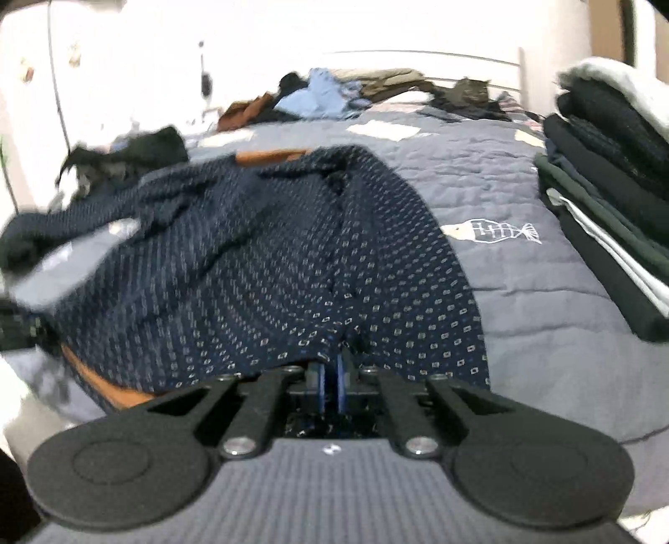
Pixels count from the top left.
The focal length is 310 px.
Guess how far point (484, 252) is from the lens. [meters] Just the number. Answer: 0.320
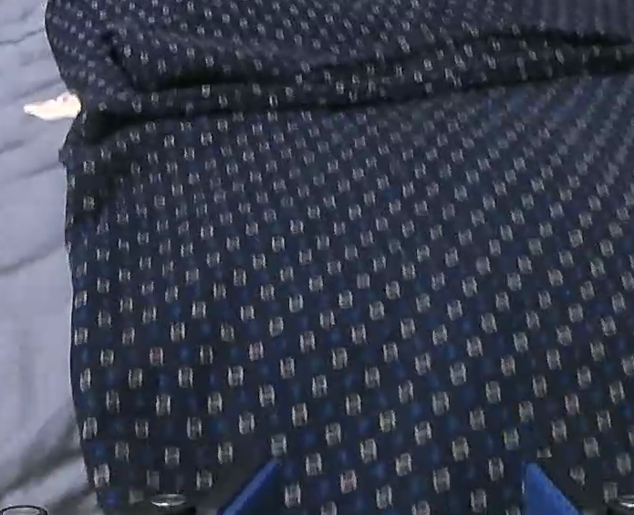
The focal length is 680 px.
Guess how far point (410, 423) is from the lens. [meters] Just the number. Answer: 0.217
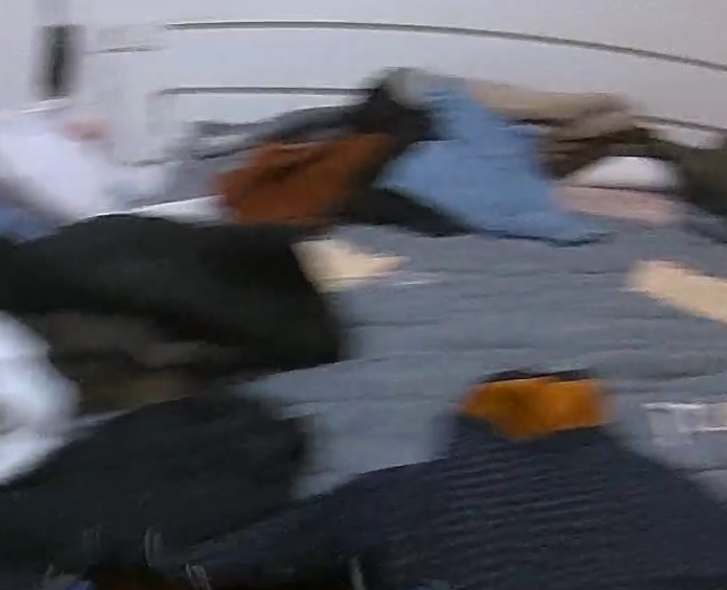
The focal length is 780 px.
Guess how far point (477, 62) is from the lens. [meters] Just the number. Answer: 1.854
